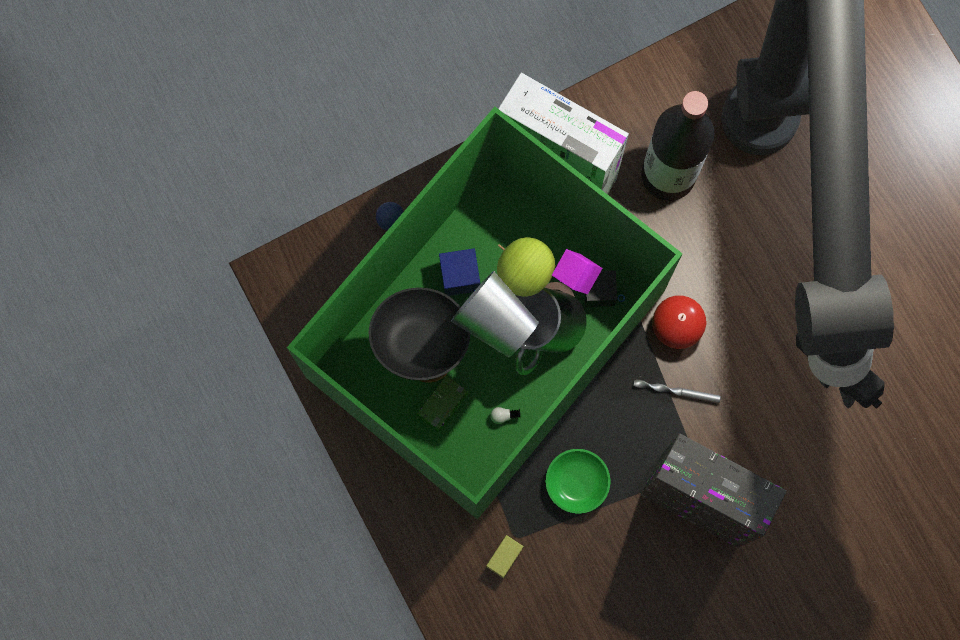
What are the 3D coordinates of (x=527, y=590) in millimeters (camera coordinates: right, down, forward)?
(62, 356, 2185)

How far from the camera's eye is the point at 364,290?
7.051 feet

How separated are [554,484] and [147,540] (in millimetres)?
981

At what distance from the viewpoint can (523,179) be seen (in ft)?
7.427

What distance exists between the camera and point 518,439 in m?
2.222

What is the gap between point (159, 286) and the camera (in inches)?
117.49

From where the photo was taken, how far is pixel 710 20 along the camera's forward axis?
2.343 metres

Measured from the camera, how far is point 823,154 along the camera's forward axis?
1.776 metres

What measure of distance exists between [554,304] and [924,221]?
20.73 inches

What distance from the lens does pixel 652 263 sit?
85.04 inches

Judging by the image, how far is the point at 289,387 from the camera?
2947 millimetres

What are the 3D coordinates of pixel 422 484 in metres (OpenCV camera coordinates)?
(-0.077, 0.219, 2.214)

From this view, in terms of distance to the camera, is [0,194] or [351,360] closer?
[351,360]

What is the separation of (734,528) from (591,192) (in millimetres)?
453

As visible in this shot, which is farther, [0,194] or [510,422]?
[0,194]

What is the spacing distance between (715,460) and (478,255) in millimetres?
470

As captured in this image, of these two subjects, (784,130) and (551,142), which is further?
(784,130)

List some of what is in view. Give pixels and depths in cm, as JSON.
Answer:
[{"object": "mug", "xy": [548, 322], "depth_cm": 222.8}, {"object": "bulb", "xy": [503, 415], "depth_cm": 220.8}]
